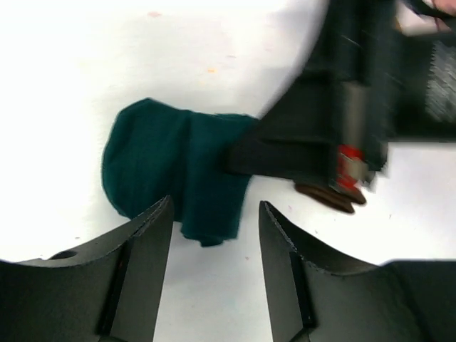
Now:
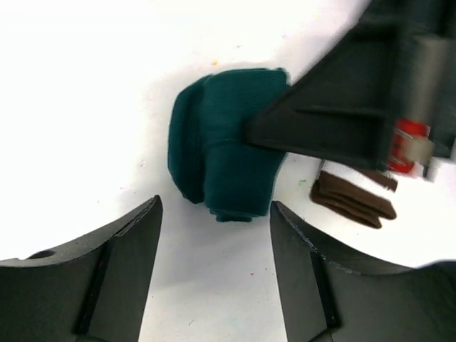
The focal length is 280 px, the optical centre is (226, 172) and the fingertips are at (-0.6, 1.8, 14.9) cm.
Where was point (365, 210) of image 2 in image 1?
[339, 197]
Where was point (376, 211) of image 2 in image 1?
[348, 198]
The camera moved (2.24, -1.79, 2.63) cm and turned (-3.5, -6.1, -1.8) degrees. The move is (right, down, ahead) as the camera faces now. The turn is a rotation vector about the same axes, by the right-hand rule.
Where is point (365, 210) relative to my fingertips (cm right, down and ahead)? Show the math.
Match in image 1: (339, 197)
Lens distortion: small
With the camera's turn undone = (339, 197) rotated by (3.5, 6.1, 1.8) degrees = (374, 185)
Disparity in y = 185 − 210 = -25 px
Pixels from centre = 185 − 172 = 13 px
Depth = (focal length × move down − pixels from centre × move ahead) / disparity = (280 × (-1.79) − 13 × 2.63) / (-25) = (-501.2 − 34.19) / (-25) = -535.39 / (-25) = 21.4 cm
Right of the camera = (x − centre x) × depth / focal length = (365 − 226) × 21.4 / 280 = 10.6 cm
Down from the camera = (y − centre y) × depth / focal length = (210 − 172) × 21.4 / 280 = 2.9 cm
Offset = (right, down, depth) − fingertips = (10.6, 2.9, 21.4) − (-0.6, 1.8, 14.9) = (11.2, 1.1, 6.5) cm
Between the fingers? no
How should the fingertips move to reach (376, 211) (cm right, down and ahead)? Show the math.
Match in image 1: (348, 198)
Lens distortion: small
With the camera's turn undone = (348, 198) rotated by (3.5, 6.1, 1.8) degrees = (384, 186)
Disparity in y = 186 − 211 = -25 px
Pixels from centre = 186 − 172 = 14 px
Depth = (focal length × move down − pixels from centre × move ahead) / disparity = (280 × (-1.79) − 14 × 2.63) / (-25) = (-501.2 − 36.82) / (-25) = -538.02 / (-25) = 21.5 cm
Right of the camera = (x − centre x) × depth / focal length = (376 − 226) × 21.5 / 280 = 11.5 cm
Down from the camera = (y − centre y) × depth / focal length = (211 − 172) × 21.5 / 280 = 3.0 cm
Offset = (right, down, depth) − fingertips = (11.5, 3.0, 21.5) − (-0.6, 1.8, 14.9) = (12.1, 1.2, 6.6) cm
Between the fingers? no
